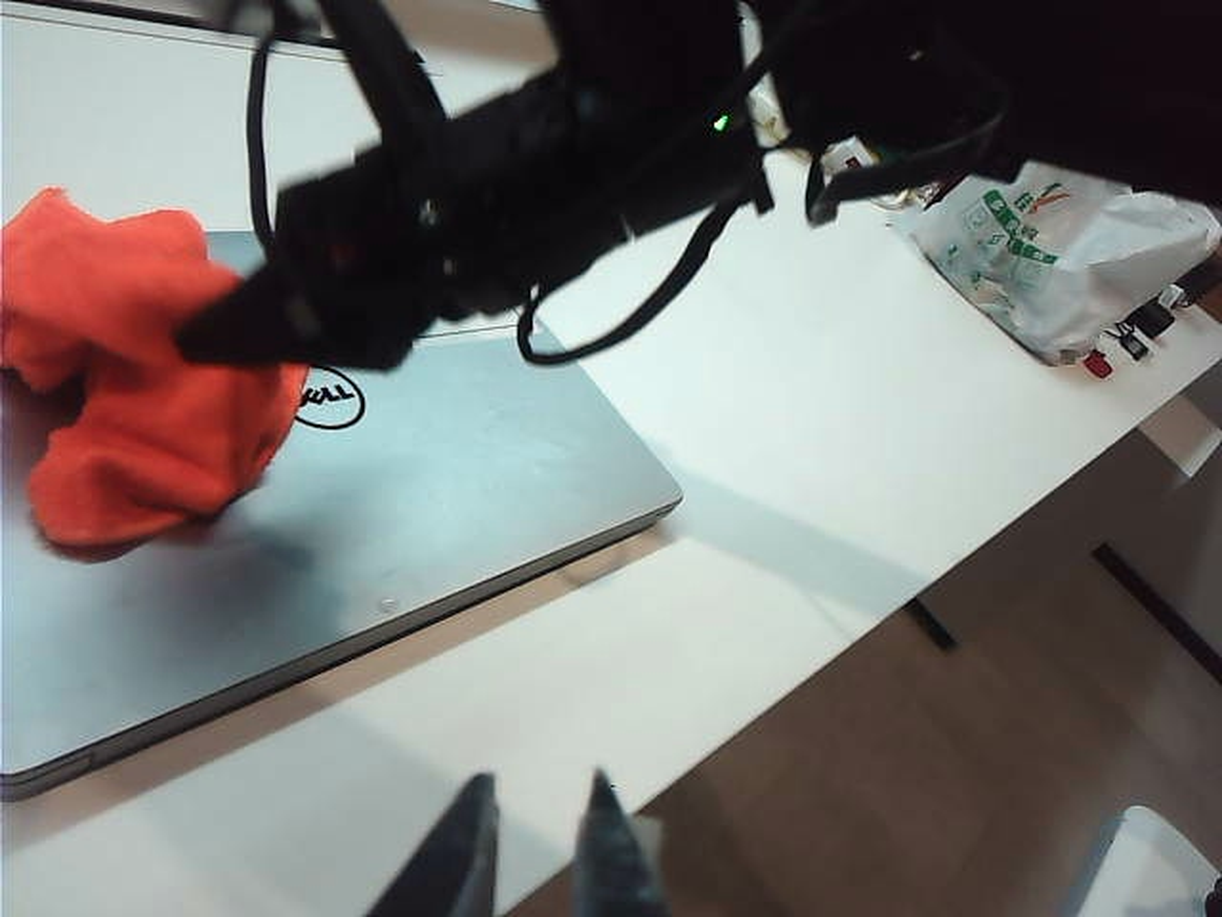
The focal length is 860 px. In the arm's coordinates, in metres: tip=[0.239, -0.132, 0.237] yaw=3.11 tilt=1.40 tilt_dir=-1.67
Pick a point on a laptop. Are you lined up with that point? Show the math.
Laptop: at (434, 482)
Spot straight below the gripper: below the picture
Offset right in the picture ~ -0.004 m
Offset up in the picture ~ 0.247 m
Picture right, in the arm's axes = (cos(yaw), sin(yaw)) = (cos(3.11), sin(3.11)) = (-1.000, 0.032)
Picture up, in the arm's axes = (-sin(yaw), cos(yaw)) = (-0.032, -1.000)
Move = offset right * picture right + offset up * picture up = -0.004 * (-1.000, 0.032) + 0.247 * (-0.032, -1.000) = (-0.004, -0.247) m
Target = tip + move = (0.239, -0.132) + (-0.004, -0.247) = (0.235, -0.379) m
Length of the move = sqrt((-0.004)**2 + (-0.247)**2) = 0.247 m
Lined up (within 0.02 m)? 0.247 >= 0.02, so no
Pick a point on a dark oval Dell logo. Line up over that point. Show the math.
Dark oval Dell logo: at (333, 400)
Spot straight below the gripper: below the picture
Offset right in the picture ~ -0.058 m
Offset up in the picture ~ 0.272 m
Picture right, in the arm's axes = (cos(yaw), sin(yaw)) = (cos(3.11), sin(3.11)) = (-1.000, 0.032)
Picture up, in the arm's axes = (-sin(yaw), cos(yaw)) = (-0.032, -1.000)
Move = offset right * picture right + offset up * picture up = -0.058 * (-1.000, 0.032) + 0.272 * (-0.032, -1.000) = (0.049, -0.274) m
Target = tip + move = (0.239, -0.132) + (0.049, -0.274) = (0.288, -0.406) m
Length of the move = sqrt(0.049**2 + (-0.274)**2) = 0.278 m
Already lined up (within 0.02 m)? 0.278 >= 0.02, so no
